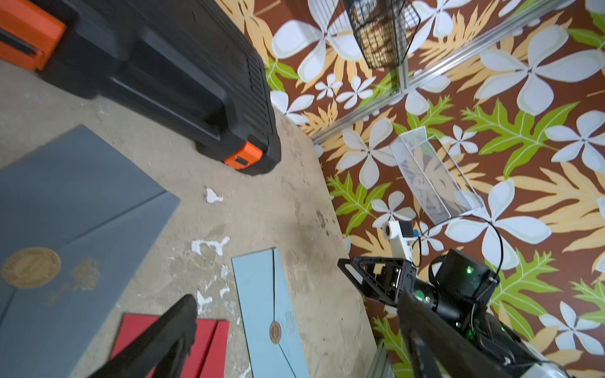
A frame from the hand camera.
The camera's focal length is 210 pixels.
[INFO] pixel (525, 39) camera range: 65 cm.
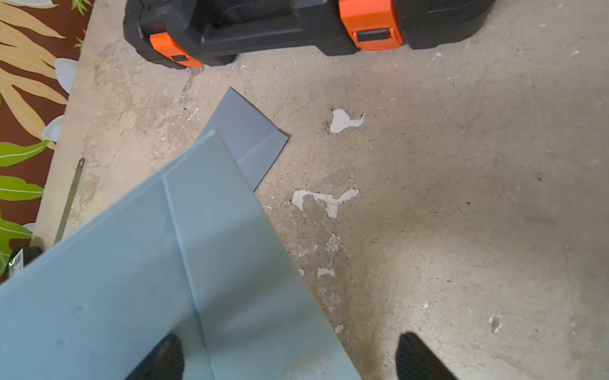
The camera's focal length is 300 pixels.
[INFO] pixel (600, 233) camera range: 17 cm.
